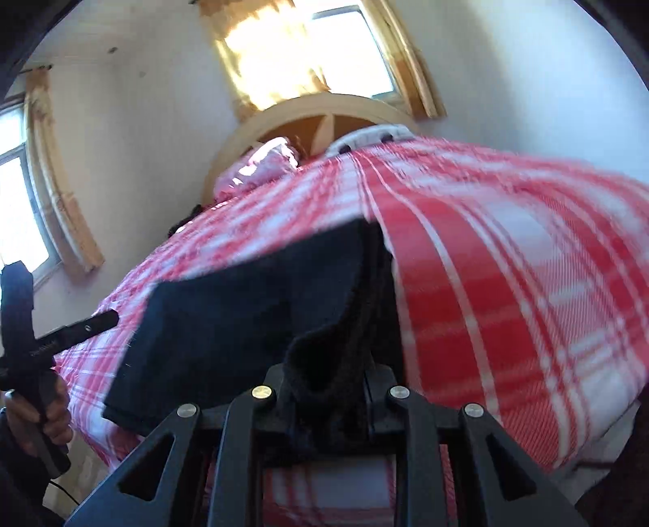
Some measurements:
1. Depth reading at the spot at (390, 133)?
1.31m
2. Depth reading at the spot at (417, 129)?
1.55m
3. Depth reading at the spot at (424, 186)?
0.43m
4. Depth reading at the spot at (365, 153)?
1.16m
